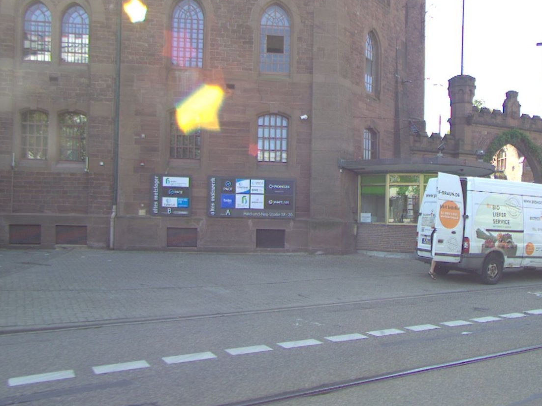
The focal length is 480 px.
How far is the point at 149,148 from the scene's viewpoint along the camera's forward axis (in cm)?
1658

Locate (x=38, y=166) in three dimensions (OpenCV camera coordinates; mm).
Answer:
(-7690, -1139, 16674)

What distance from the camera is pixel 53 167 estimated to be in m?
16.8

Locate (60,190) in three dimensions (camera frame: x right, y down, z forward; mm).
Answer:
(-7036, -378, 16761)

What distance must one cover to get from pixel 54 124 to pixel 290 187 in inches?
323

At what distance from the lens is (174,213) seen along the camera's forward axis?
655 inches

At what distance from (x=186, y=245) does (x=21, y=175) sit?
5.85 meters

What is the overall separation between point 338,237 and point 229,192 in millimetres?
4025

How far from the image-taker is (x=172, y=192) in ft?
54.4

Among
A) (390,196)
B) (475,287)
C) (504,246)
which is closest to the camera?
(475,287)

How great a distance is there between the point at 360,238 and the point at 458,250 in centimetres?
573

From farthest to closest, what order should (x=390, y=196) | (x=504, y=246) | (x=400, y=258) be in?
(x=390, y=196)
(x=400, y=258)
(x=504, y=246)

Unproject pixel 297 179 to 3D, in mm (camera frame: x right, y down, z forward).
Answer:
(952, -774, 16926)

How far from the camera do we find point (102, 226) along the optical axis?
54.6ft

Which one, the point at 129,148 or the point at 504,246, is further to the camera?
the point at 129,148

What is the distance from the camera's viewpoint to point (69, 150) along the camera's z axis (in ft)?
55.9

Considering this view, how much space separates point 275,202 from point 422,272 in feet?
19.4

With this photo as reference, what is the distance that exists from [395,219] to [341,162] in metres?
2.63

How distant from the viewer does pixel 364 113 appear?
60.4 ft

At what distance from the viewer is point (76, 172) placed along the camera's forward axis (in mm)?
16779

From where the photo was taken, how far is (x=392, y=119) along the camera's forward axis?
20.4 meters

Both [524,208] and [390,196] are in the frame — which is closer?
[524,208]

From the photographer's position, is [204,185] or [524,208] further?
[204,185]
